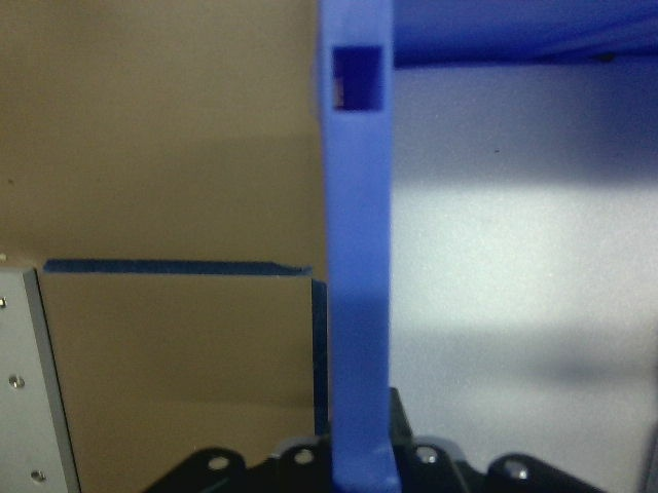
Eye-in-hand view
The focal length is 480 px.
Would pixel (630, 118) be farther from the viewpoint than pixel (57, 289)? Reply YES or NO.
NO
Is it pixel (117, 71) or pixel (504, 379) that's farther from the camera? Tell me briefly.
It's pixel (504, 379).
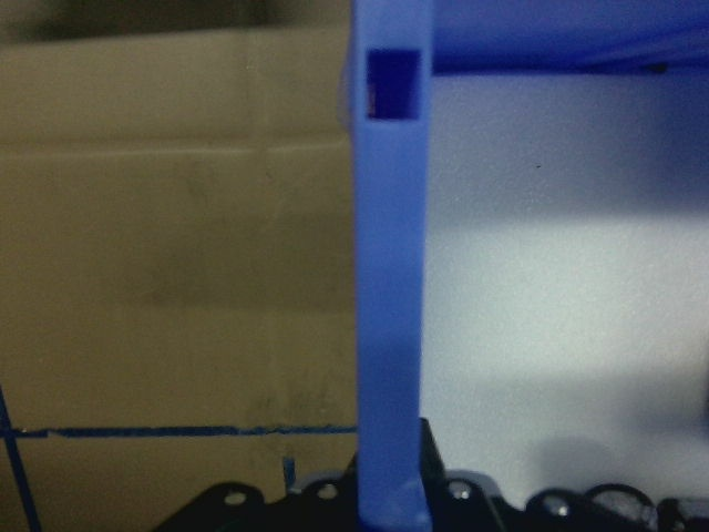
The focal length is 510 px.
Would pixel (14, 433) be farther from the viewpoint than pixel (63, 192)? Reply YES or NO.
YES
Is it pixel (206, 381) or pixel (124, 68) that's farther from the camera? Tell me briefly.
It's pixel (206, 381).
